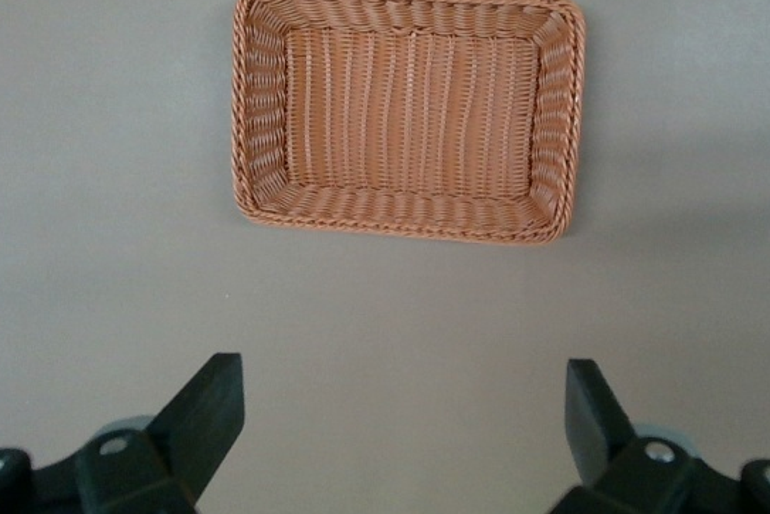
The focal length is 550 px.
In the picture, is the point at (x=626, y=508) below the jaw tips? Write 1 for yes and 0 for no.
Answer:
1
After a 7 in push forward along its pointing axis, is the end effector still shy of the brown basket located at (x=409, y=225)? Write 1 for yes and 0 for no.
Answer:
1
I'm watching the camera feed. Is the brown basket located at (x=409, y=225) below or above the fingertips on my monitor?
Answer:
above
